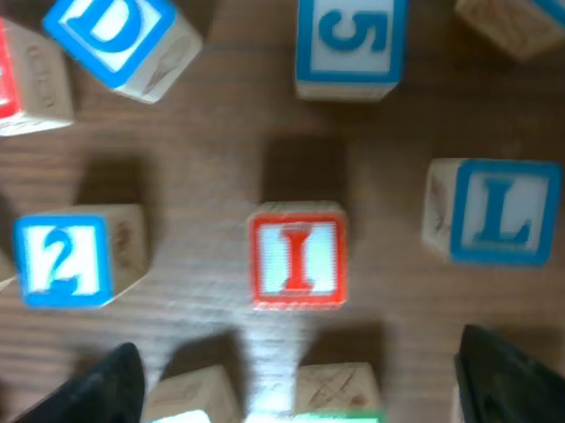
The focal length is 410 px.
end effector aim correction toward the block at pixel (x=493, y=198) (millimetres; count right and down as positive) = [60, -28]
camera-to-block at pixel (x=493, y=198) distance (millimetres) = 118
the wooden cube at pixel (x=191, y=412) left/right of gripper = left
the wooden cube at pixel (x=191, y=412) along-axis offset from fingertips (millimetres) = 24
